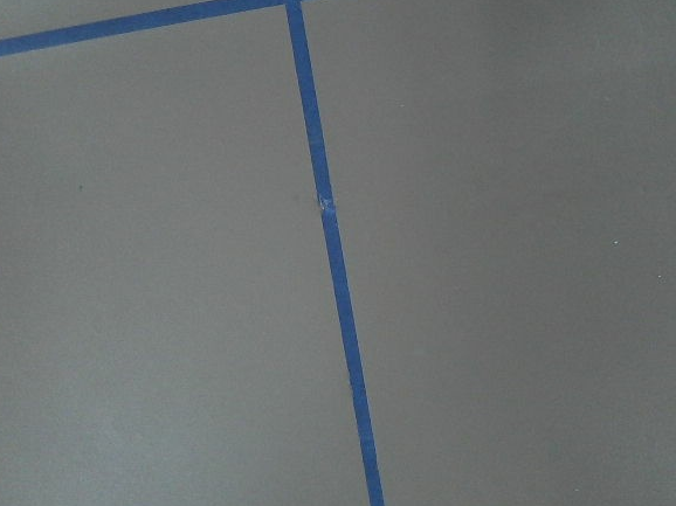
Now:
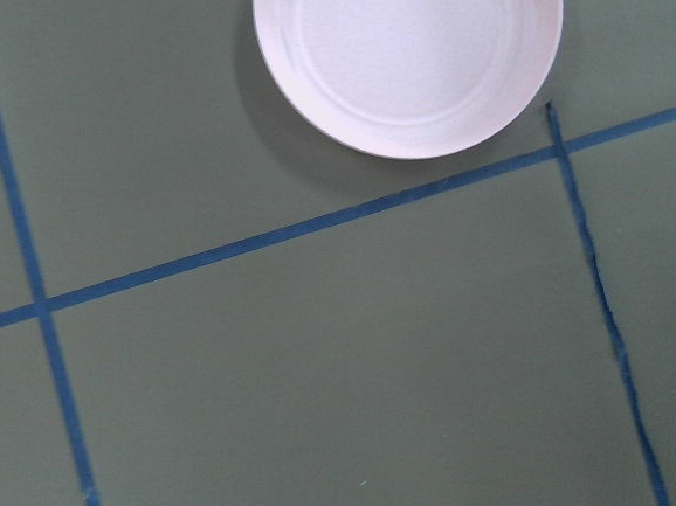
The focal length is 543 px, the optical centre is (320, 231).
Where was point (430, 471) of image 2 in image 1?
[646, 260]
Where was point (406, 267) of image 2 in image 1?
[672, 20]
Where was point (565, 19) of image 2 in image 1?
out of view
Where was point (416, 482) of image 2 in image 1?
[628, 268]
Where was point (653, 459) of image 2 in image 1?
out of view
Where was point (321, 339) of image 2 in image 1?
[554, 91]
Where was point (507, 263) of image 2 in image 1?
out of view
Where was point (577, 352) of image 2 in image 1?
out of view
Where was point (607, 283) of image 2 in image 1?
out of view
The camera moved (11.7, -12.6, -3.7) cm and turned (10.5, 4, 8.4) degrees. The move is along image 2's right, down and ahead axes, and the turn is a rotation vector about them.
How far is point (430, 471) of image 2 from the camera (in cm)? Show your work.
Match in image 1: (646, 260)
Lens distortion: small
Without the rotation = (646, 260) rotated by (-10.5, -4, -8.4) degrees = (610, 314)
Shift in x = 610 − 430 = 180 px
Pixels from centre = 610 − 320 = 290 px
Depth = (focal length × move right − pixels from centre × move ahead) ÷ shift = (543 × 11.7 − 290 × (-3.7)) ÷ 180 = (6353.1 − (-1073)) ÷ 180 = 7426.1 ÷ 180 = 41.3 cm
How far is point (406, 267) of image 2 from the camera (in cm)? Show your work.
Match in image 1: (672, 20)
Lens distortion: small
Without the rotation = (672, 20) rotated by (-10.5, -4, -8.4) degrees = (579, 92)
Shift in y = 92 − 267 = -175 px
Pixels from centre = 92 − 231 = -139 px
Depth = (focal length × move down − pixels from centre × move ahead) ÷ shift = (543 × (-12.6) − (-139) × (-3.7)) ÷ (-175) = (-6841.8 − 514.3) ÷ (-175) = -7356.1 ÷ (-175) = 42.0 cm
